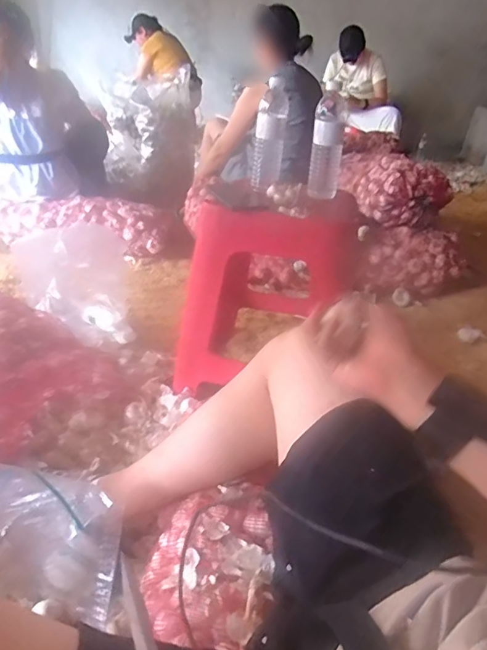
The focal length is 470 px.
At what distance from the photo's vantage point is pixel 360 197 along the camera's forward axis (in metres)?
1.740

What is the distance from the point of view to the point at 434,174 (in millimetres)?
1722

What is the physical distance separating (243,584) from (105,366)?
643 millimetres

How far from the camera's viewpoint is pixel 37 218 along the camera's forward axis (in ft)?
6.278

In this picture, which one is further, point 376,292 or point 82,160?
point 82,160

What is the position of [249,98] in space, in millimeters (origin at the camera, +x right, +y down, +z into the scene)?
(25, -978, 2023)

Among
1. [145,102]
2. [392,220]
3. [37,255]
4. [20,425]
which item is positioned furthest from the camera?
[145,102]

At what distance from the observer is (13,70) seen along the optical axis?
6.034 ft

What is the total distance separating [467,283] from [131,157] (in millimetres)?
1762

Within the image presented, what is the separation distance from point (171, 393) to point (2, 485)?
433 mm

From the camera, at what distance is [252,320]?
152.8cm

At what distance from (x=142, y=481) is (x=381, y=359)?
1.410ft

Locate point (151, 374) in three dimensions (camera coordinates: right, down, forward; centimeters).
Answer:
(-21.9, 11.8, 111.0)

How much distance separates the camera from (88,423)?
95.1 cm

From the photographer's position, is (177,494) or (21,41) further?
(21,41)

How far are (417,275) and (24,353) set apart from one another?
1325mm

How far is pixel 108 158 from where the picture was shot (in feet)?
7.809

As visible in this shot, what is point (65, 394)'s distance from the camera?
39.51 inches

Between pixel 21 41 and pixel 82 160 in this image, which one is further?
pixel 82 160

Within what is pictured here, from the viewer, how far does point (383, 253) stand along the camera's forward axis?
1705 millimetres

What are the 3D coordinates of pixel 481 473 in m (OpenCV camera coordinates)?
(0.207, 0.129, 0.407)

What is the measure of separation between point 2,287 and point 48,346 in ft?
2.133

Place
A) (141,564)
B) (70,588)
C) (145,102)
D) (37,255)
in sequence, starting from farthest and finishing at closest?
(145,102) → (37,255) → (141,564) → (70,588)
